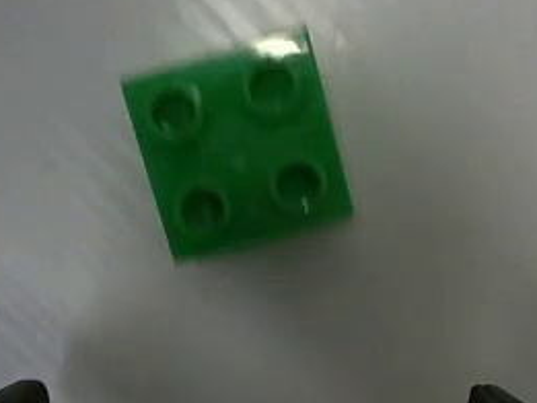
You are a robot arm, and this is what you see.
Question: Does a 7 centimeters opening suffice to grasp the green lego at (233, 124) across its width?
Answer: Yep

